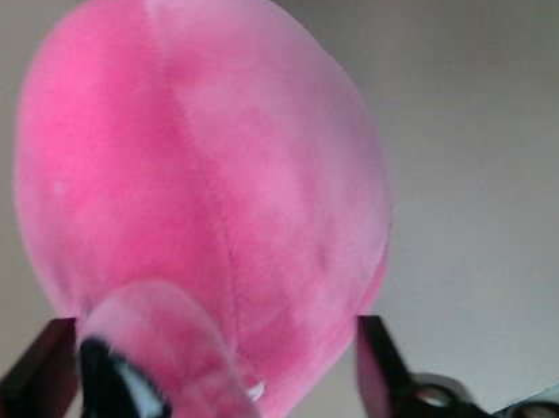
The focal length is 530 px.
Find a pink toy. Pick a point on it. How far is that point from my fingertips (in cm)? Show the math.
Where the fingertips would meet: at (217, 329), depth: about 16.4 cm
Pink toy: at (202, 191), depth: about 17.4 cm
Ahead = object depth - fingertip depth = 17.4 - 16.4 = 1.0 cm
Right of the fingertips: about -0.6 cm
Down from the fingertips: about -4.2 cm
Straight-line distance = sqrt(ahead^2 + right^2 + down^2) = sqrt(1.0^2 + (-0.6)^2 + (-4.2)^2) = 4.4 cm
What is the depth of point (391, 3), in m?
0.442
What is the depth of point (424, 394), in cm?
10.8
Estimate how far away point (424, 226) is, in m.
0.625
